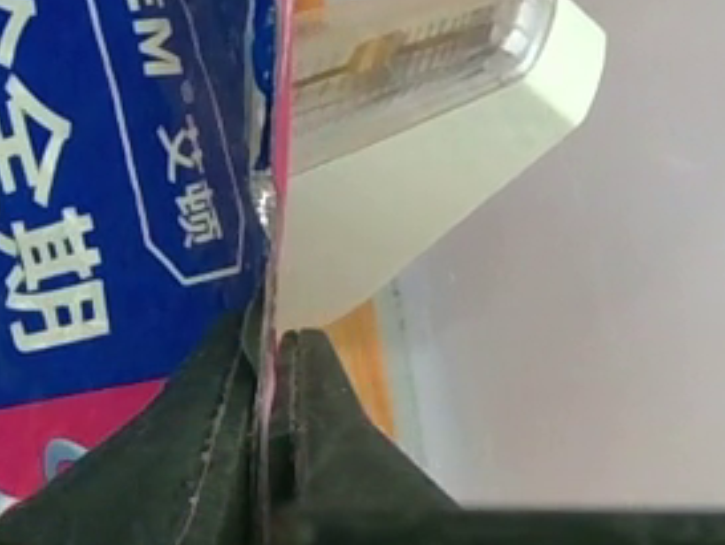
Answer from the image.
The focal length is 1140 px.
Query: Which of the point at (256, 416) and the point at (715, 179) is the camera farther from?
Result: point at (715, 179)
Query: Report the depth value at the point at (442, 166). [mm] Number only.
Result: 355
Query: Please tell me the depth of the point at (253, 78) as seen from the camera. [mm] Number only.
Result: 135
Query: what is the distance from camera to the point at (447, 35) minus the distance to the point at (266, 219)
[mm] Number only.
Result: 206
Query: Does the point at (580, 264) sit beyond the 1000 mm mark from the camera?
Result: no
Query: In the actual world, the point at (266, 219) is how far from the point at (253, 78)? [mm] Number only.
Result: 17
Query: What is the true 3D distance from the point at (256, 416) to the point at (447, 35)? [mm] Number only.
Result: 252
